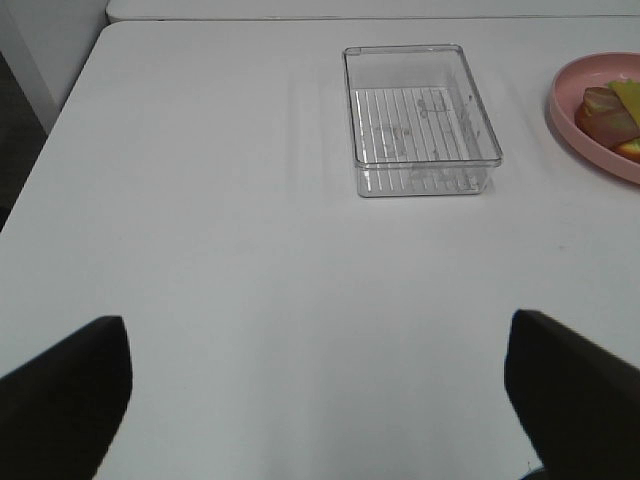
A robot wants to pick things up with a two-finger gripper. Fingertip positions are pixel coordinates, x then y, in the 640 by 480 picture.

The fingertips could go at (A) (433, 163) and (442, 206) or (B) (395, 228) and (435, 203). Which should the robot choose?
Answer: A

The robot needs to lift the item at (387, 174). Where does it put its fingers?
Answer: [[329, 138], [371, 133]]

